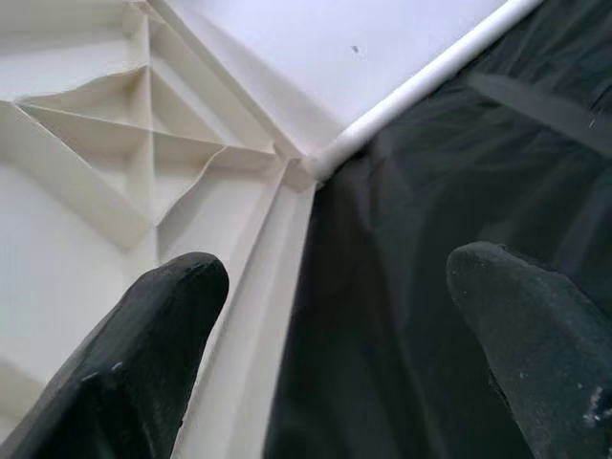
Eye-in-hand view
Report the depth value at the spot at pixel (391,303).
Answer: 231 mm
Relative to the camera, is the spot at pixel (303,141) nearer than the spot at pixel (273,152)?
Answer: no
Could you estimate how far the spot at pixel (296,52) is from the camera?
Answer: 542 mm
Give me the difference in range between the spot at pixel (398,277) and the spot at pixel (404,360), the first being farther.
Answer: 56 mm
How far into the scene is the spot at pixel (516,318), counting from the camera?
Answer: 74 mm
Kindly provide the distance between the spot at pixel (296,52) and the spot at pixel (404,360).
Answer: 472 mm
